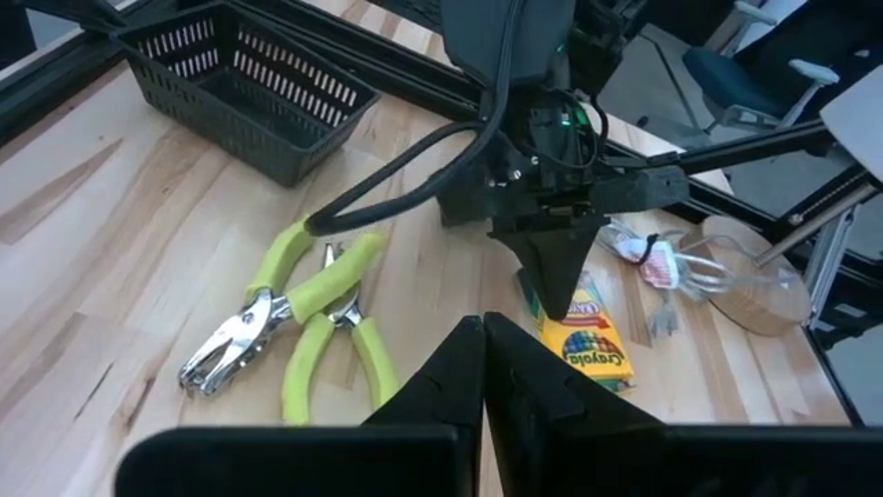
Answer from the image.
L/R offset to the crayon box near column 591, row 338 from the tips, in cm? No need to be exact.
10 centimeters to the right

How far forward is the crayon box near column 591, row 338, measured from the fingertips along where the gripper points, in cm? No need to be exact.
About 21 centimeters

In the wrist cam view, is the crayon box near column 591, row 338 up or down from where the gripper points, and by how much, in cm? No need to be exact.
13 centimeters down

